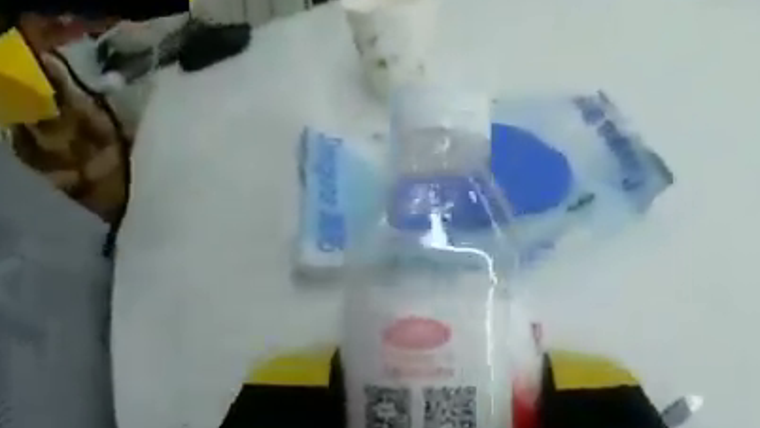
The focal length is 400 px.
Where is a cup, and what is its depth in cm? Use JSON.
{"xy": [390, 12], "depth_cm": 25.9}
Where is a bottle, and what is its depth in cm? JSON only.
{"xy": [441, 355], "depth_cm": 7.8}
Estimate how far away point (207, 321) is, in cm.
19.2
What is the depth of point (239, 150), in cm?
29.4
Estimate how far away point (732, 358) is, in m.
0.150
